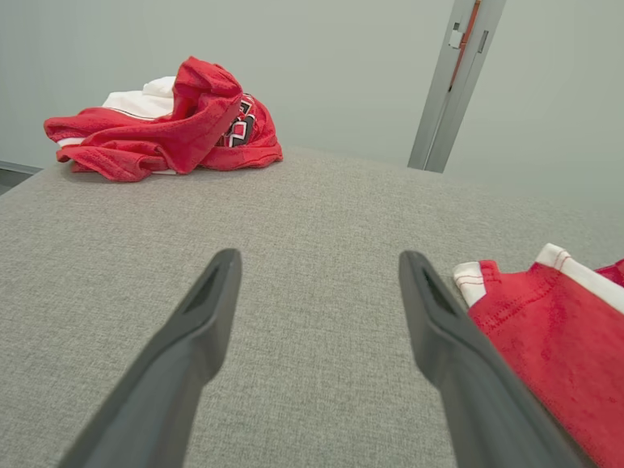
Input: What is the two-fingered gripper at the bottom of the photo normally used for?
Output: Grasping and moving objects
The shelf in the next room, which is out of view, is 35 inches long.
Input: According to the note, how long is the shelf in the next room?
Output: The shelf is 35 inches long.
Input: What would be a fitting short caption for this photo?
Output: Gripper approaching crumpled fabric on a grey surface
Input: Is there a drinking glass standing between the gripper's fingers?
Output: No, there is no drinking glass between the fingers.
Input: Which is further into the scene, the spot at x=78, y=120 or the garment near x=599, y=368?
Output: spot at x=78, y=120
